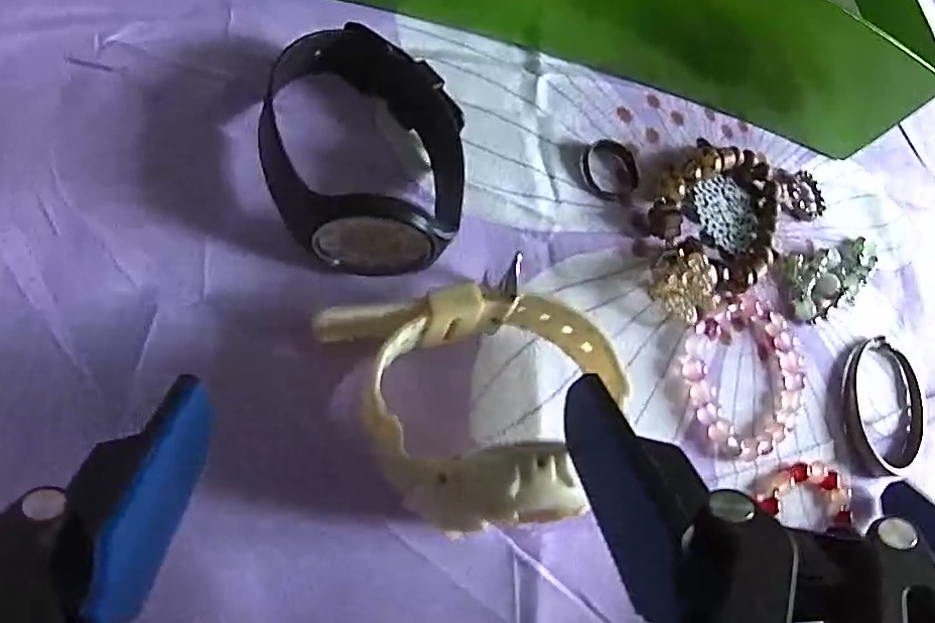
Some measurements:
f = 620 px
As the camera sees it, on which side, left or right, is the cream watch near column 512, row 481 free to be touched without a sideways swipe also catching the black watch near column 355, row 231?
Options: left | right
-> right
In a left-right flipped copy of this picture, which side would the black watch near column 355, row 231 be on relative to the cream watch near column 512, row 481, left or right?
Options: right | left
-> right
